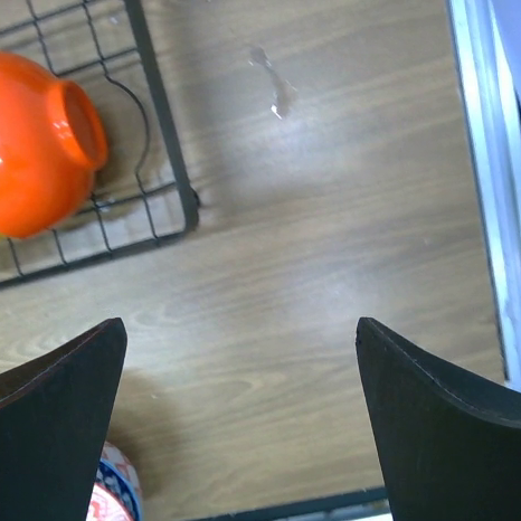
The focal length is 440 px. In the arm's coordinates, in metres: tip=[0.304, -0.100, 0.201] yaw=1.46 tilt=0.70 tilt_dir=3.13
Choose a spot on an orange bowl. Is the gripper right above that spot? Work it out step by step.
Orange bowl: pixel (13, 134)
Going straight down, the gripper lands at: (267, 253)
Error right in the picture ≈ -0.124 m
Error up in the picture ≈ 0.077 m
Picture right, in the arm's axes = (cos(yaw), sin(yaw)) = (cos(1.46), sin(1.46)) = (0.111, 0.994)
Picture up, in the arm's axes = (-sin(yaw), cos(yaw)) = (-0.994, 0.111)
Move = error right · picture right + error up · picture up = -0.124 · (0.111, 0.994) + 0.077 · (-0.994, 0.111) = (-0.090, -0.115) m
New position = tip + move = (0.304, -0.100) + (-0.090, -0.115) = (0.214, -0.215) m
Length of the move = √((-0.090)² + (-0.115)²) = 0.146 m
Lined up (within 0.02 m)? 0.146 ≥ 0.02, so no
